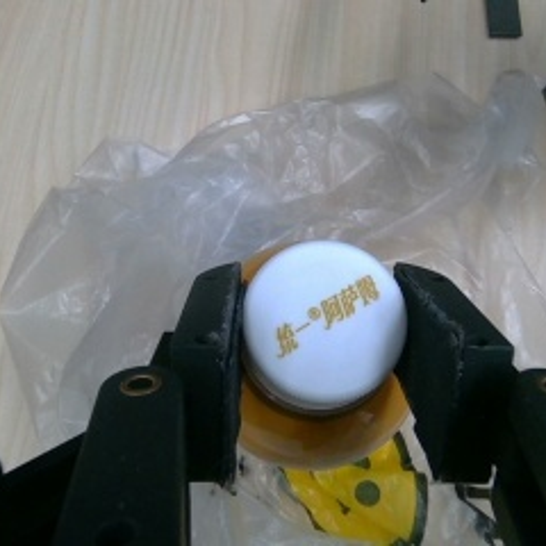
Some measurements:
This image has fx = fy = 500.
Edge to edge, the white cap spans 31 mm.
Relative to the camera, the white cap sits at a depth of 91 mm.
